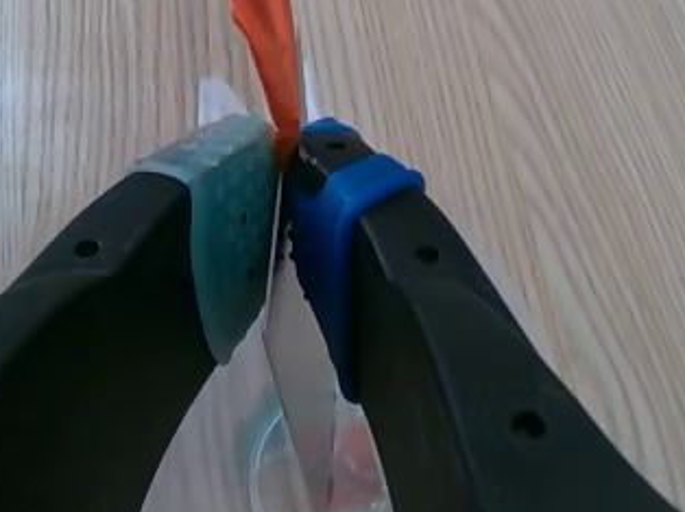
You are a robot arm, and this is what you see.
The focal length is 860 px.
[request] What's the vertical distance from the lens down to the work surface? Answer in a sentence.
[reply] The camera is at 24.8 cm.
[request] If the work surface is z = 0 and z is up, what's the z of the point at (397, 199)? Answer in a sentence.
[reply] It's 15.4 cm up.
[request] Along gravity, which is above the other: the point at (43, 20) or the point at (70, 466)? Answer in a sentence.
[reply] The point at (70, 466) is higher.
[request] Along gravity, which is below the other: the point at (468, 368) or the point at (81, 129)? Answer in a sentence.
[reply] It's the point at (81, 129).
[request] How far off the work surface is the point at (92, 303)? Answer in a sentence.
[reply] It's 17.1 cm up.
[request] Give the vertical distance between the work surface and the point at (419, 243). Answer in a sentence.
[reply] Its height is 16.0 cm.
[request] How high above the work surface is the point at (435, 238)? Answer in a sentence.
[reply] Its height is 15.9 cm.
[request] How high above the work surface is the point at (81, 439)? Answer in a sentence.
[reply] Its height is 16.5 cm.
